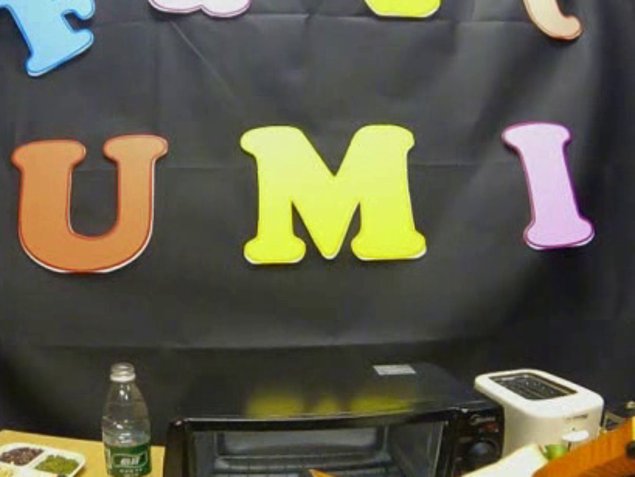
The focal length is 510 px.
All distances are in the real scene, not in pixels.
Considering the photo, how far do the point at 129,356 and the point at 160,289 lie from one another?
14.9cm

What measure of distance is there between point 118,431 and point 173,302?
1.195 feet

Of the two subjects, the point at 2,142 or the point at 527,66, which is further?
the point at 527,66

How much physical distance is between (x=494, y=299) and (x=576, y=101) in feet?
1.683

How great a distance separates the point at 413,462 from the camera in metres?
0.508

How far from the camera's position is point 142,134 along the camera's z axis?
0.879 metres

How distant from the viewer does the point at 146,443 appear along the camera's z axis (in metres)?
0.512

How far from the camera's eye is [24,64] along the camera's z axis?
0.853 m

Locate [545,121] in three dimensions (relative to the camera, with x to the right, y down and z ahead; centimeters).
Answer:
(49.1, -27.5, 94.2)

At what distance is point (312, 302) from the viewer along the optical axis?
2.868 feet

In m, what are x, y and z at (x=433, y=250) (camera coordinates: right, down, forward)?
(0.219, 0.024, 0.910)

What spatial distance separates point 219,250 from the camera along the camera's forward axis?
867mm

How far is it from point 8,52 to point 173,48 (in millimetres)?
368

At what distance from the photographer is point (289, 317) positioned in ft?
2.839

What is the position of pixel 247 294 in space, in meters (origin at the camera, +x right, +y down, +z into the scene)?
(-0.121, 0.112, 0.862)

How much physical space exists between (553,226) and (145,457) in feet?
2.780

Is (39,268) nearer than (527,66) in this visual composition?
Yes

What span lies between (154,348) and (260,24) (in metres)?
0.767

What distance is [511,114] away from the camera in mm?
955

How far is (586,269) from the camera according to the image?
0.908 metres
